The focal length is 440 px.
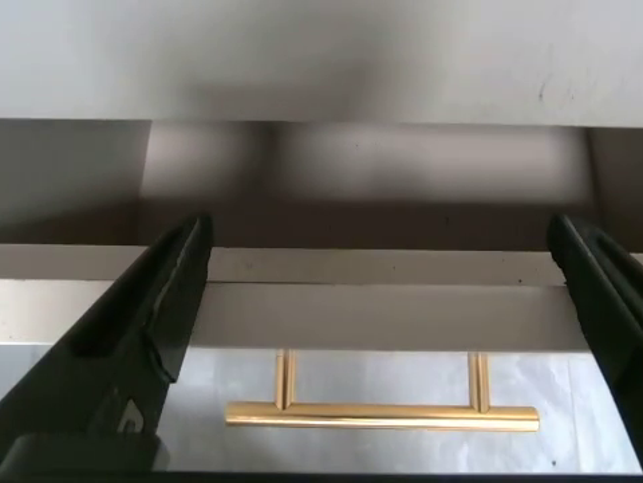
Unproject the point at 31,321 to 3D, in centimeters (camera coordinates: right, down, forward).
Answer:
(-8.3, 2.3, 13.1)

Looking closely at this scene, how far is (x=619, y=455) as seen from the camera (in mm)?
531

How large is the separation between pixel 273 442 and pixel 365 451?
123 millimetres

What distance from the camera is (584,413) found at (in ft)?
1.796

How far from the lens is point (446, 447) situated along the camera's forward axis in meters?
0.562

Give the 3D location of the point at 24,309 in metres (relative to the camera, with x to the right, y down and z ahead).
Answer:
(-0.086, 0.020, 0.131)

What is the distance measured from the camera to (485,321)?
0.405ft

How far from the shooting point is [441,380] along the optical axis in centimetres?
58.6

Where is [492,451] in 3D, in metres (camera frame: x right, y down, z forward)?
(0.222, 0.273, 0.553)

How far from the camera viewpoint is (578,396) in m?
0.554

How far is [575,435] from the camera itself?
1.780 feet

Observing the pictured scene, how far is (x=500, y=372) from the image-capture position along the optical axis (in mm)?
576

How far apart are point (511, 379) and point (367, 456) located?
217mm

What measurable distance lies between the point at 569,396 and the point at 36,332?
617 millimetres

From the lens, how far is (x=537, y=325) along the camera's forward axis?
4.76 inches
